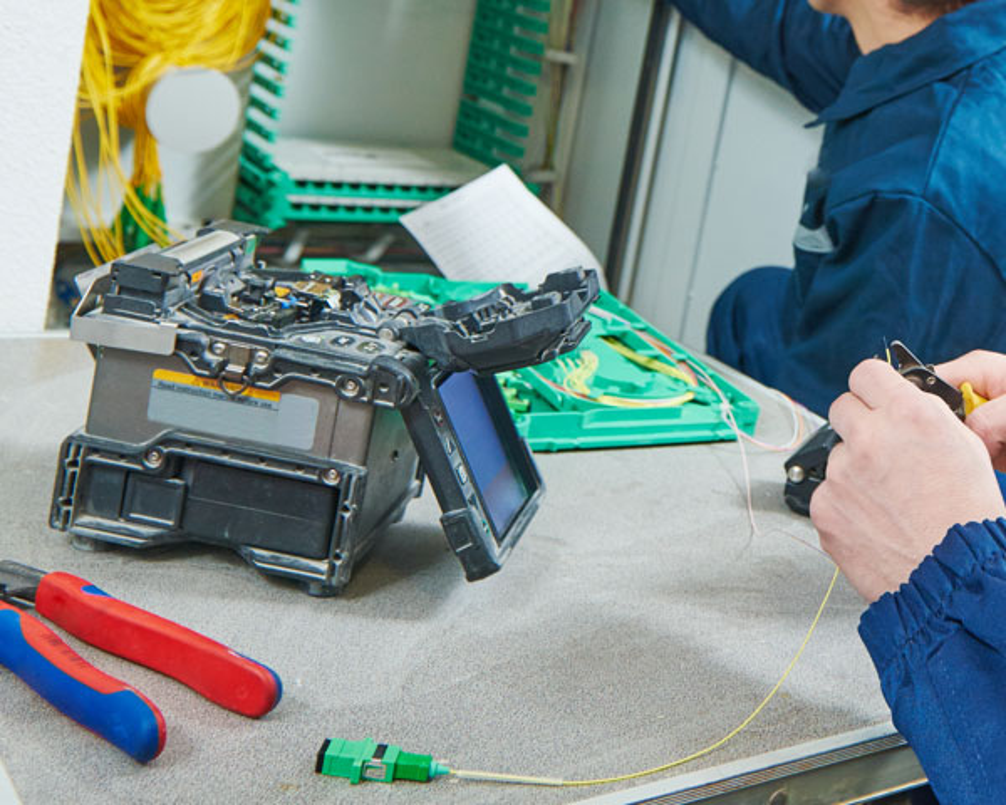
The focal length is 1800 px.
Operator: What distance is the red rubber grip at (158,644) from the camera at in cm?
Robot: 77.9
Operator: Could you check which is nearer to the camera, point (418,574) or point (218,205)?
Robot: point (418,574)
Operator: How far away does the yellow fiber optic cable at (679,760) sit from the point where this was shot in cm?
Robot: 78.6
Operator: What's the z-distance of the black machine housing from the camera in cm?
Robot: 84.4
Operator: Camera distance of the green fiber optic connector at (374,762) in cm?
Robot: 74.4
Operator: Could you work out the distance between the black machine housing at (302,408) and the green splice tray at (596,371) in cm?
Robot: 37.0
